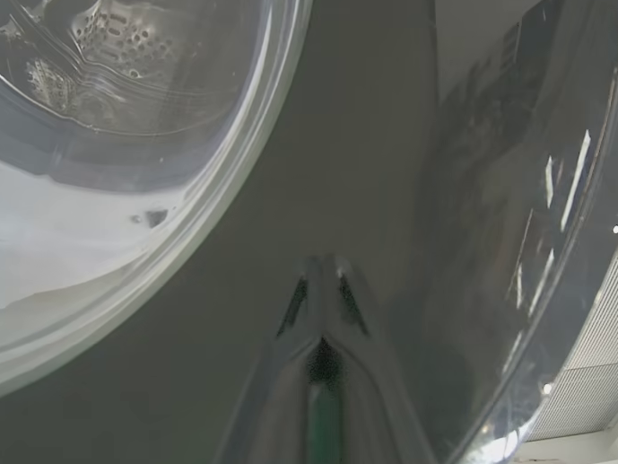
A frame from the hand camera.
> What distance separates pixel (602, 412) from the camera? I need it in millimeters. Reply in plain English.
Relative to the camera, pixel (602, 412) sits at a depth of 2457mm.
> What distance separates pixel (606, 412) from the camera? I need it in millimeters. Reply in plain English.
Relative to the camera, pixel (606, 412) sits at a depth of 2459mm.
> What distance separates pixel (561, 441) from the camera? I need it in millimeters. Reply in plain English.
Relative to the camera, pixel (561, 441) sits at a depth of 2545mm.
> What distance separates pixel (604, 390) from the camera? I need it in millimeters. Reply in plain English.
Relative to the camera, pixel (604, 390) sits at a depth of 2321mm.
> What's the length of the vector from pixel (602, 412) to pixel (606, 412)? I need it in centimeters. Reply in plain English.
The straight-line distance between pixel (602, 412) and pixel (606, 412) is 3.0cm.
